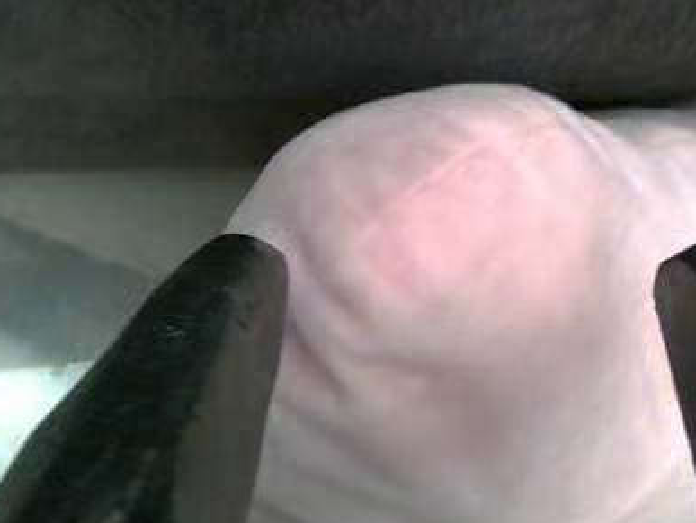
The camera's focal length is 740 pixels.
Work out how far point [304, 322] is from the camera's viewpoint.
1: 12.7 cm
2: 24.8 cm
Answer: 1
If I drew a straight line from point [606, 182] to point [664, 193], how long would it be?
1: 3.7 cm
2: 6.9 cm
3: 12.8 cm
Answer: 1
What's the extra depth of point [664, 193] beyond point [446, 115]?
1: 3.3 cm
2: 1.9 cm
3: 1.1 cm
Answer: 1
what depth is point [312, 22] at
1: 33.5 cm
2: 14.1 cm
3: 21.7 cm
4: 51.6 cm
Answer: 2
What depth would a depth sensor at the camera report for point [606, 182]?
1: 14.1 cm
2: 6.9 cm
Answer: 1
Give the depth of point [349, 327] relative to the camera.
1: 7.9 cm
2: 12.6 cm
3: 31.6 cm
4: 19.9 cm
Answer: 2
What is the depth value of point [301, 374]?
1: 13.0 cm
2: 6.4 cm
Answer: 1
